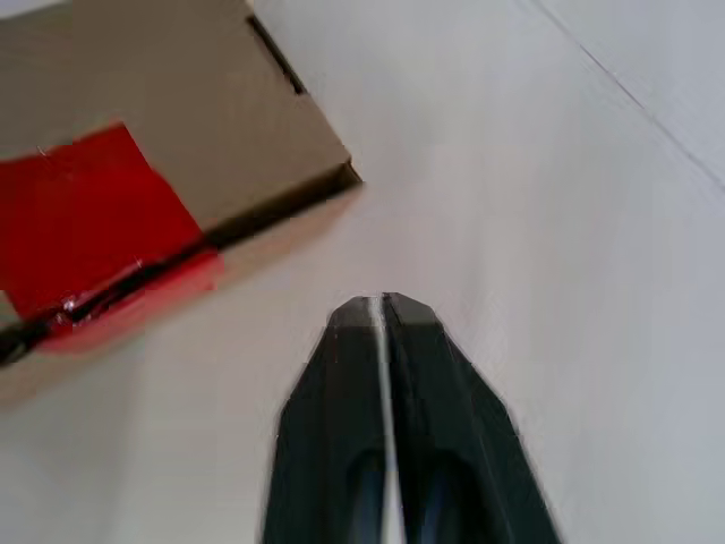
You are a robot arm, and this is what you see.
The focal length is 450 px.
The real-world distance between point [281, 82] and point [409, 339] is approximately 11 cm.
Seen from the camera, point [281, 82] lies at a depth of 15 cm.
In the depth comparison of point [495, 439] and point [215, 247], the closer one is point [495, 439].
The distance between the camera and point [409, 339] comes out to 7 cm.
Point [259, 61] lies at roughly 15 cm from the camera.
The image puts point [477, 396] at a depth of 7 cm.
